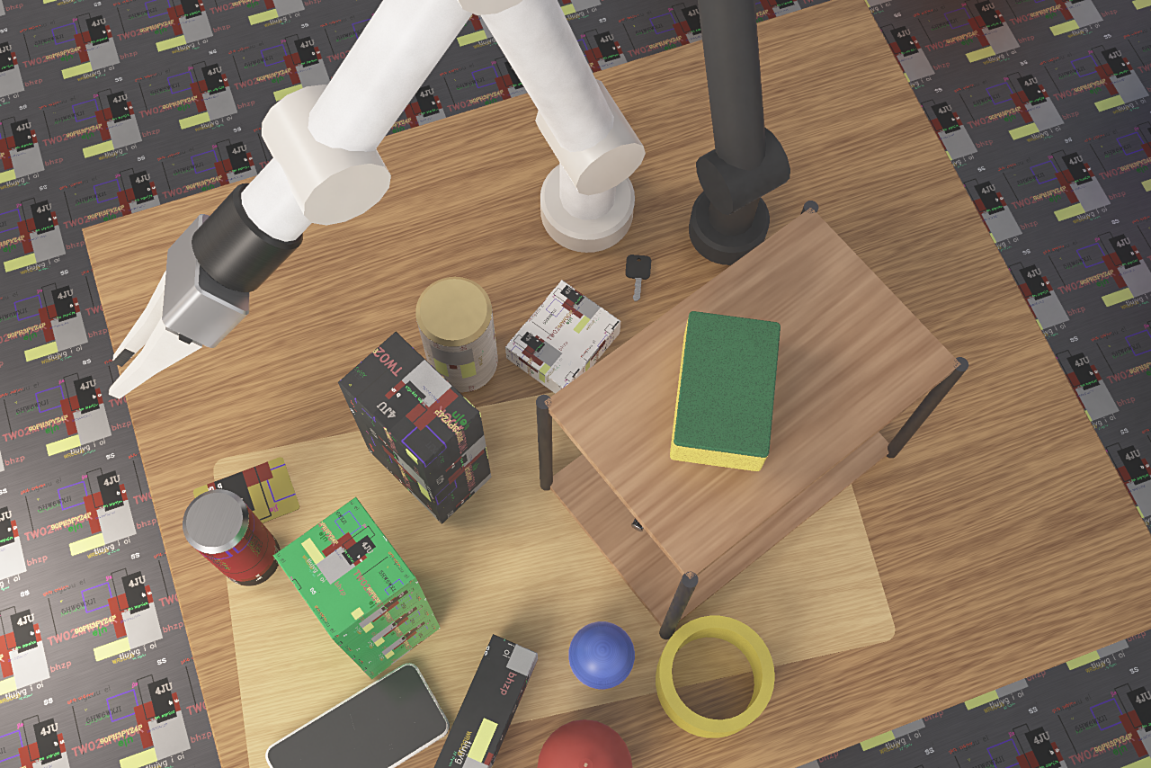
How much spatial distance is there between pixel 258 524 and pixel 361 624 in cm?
17.6

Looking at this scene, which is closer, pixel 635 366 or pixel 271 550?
pixel 635 366

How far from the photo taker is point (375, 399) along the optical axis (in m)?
1.01

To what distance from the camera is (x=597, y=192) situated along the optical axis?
1.16 metres

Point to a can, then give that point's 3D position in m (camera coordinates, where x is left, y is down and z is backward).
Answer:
(459,332), at (0.100, -0.044, -1.098)

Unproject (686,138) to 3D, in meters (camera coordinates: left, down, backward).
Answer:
(-0.114, -0.252, -1.310)

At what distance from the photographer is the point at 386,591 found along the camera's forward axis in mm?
928

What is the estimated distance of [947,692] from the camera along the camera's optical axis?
111.6cm

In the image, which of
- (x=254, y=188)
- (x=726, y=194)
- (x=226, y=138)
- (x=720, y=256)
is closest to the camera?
(x=254, y=188)

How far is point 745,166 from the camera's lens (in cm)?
112.7

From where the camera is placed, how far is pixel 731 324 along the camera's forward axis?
0.95 metres

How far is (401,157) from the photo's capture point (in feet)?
4.26

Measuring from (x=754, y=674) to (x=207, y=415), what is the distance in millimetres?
554

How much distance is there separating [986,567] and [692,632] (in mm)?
285

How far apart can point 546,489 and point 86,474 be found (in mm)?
1043

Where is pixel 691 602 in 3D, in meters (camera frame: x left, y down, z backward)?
(-0.102, 0.192, -1.129)

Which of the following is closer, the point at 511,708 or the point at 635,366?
the point at 635,366

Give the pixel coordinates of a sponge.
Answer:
(726,391)

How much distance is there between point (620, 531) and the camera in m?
1.15
